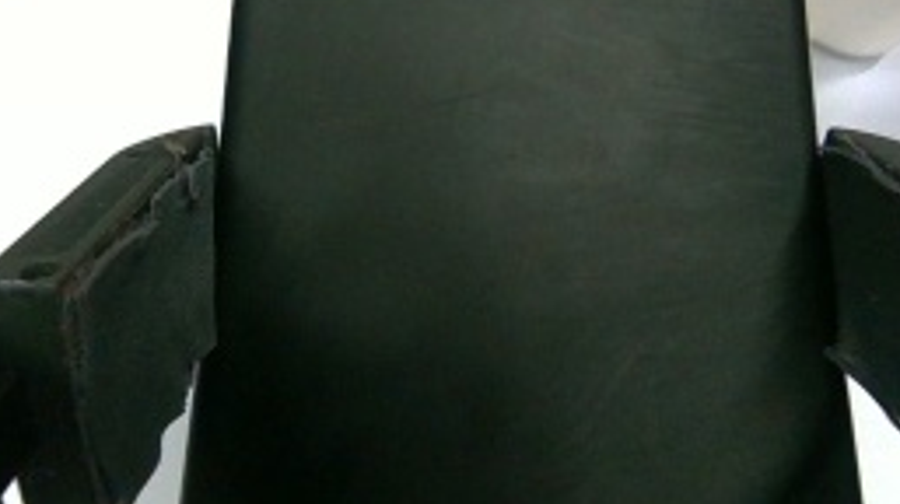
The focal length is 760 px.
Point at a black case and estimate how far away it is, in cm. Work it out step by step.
Position in the image: (520, 383)
Opposite edges: (225, 147), (814, 147)
Span in the image = 814 - 225 = 589 px
Real span ≈ 7.4 cm
Depth = focal length · real span / span in the image = 760 · 7.4 / 589 = 9.5 cm
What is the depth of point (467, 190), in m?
0.10
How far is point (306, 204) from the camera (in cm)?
9.6
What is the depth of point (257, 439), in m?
0.09
